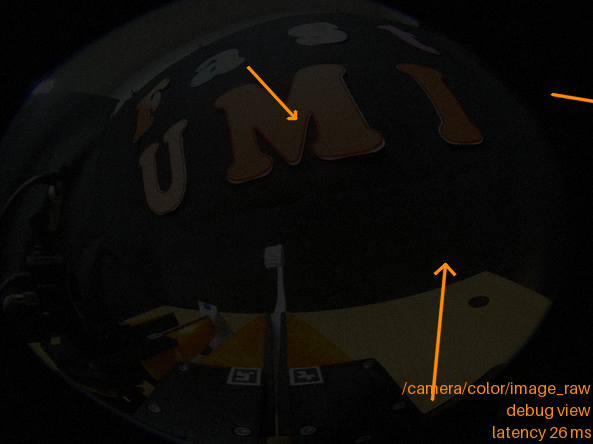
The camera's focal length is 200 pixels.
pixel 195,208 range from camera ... 489 millimeters
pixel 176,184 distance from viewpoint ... 498 millimeters
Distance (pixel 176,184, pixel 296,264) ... 431 millimeters
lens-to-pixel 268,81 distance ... 371 millimeters
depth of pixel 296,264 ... 432 millimeters
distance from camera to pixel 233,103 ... 395 millimeters
